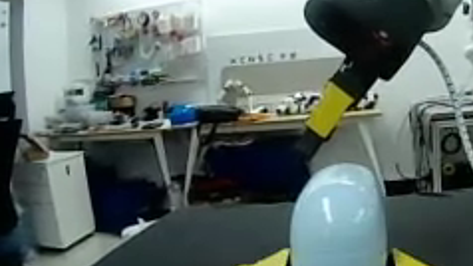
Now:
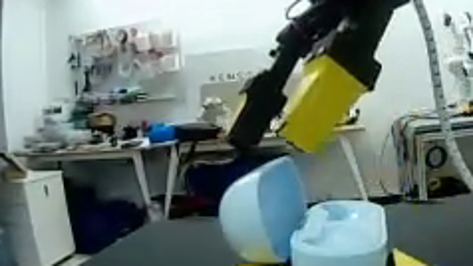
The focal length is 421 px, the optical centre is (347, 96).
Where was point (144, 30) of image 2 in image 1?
[165, 13]
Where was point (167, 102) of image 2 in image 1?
[189, 83]
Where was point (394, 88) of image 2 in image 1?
[413, 77]
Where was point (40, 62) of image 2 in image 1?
[62, 44]
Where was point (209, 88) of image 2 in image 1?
[230, 70]
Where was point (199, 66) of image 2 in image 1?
[220, 48]
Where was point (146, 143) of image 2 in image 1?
[167, 125]
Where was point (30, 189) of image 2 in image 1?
[52, 170]
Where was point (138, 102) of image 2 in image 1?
[159, 83]
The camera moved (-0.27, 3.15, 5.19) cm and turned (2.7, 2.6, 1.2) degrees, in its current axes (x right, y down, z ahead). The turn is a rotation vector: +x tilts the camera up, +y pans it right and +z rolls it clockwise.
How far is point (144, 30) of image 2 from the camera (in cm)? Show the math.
Match in image 1: (165, 13)
Lens distortion: too large to triangulate
Estimated depth ≈ 314.4 cm
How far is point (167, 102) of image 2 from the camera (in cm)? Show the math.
Match in image 1: (189, 83)
Lens distortion: too large to triangulate
Estimated depth ≈ 312.9 cm
